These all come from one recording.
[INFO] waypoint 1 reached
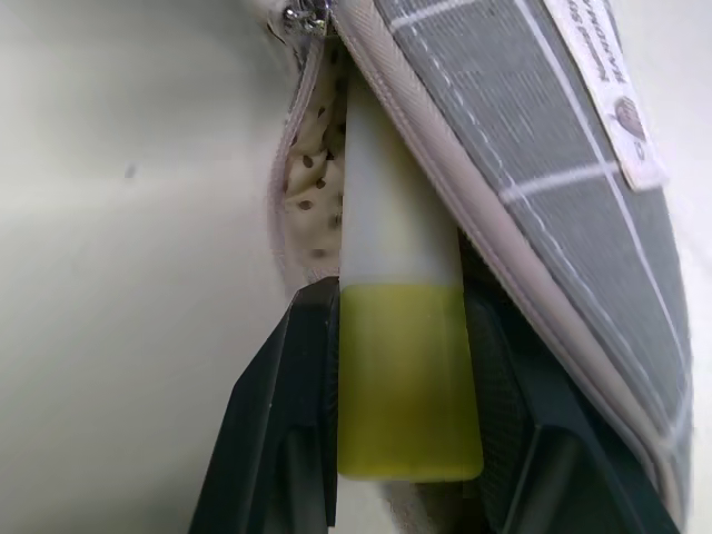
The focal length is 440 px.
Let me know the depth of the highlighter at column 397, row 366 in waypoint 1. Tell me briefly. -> Maybe 77 mm.
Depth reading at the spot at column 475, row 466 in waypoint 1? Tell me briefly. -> Roughly 73 mm.
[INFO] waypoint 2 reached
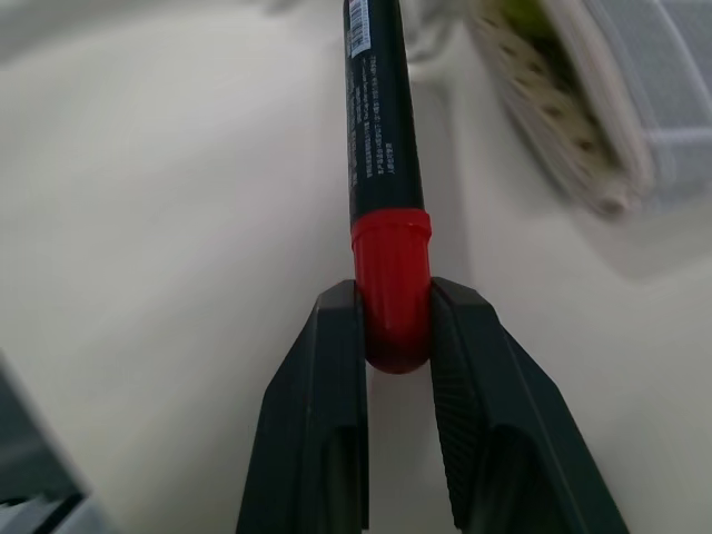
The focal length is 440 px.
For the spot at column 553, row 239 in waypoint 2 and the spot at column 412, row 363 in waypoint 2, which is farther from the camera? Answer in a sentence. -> That would be the spot at column 553, row 239 in waypoint 2.
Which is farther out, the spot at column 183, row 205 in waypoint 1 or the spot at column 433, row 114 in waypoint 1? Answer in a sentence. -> That's the spot at column 183, row 205 in waypoint 1.
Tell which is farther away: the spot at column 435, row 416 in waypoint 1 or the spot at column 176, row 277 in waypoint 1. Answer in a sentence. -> It's the spot at column 176, row 277 in waypoint 1.
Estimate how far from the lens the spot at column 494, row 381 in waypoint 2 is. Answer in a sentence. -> The depth is 64 mm.
